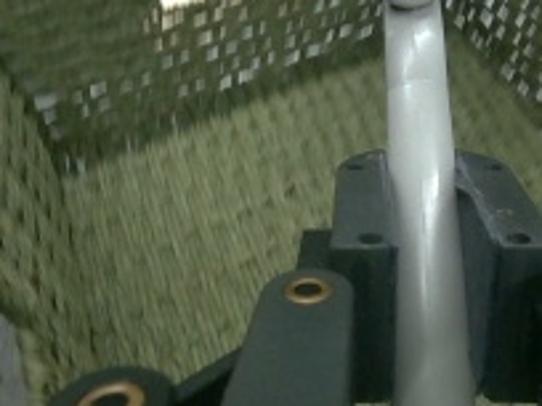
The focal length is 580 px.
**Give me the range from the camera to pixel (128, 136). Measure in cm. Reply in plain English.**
Somewhere near 33.1 centimetres.

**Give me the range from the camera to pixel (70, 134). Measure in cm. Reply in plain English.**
Somewhere near 32.2 centimetres.

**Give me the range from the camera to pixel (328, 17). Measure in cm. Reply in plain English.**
Somewhere near 32.4 centimetres.

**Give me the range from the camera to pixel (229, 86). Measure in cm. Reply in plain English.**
Somewhere near 33.5 centimetres.

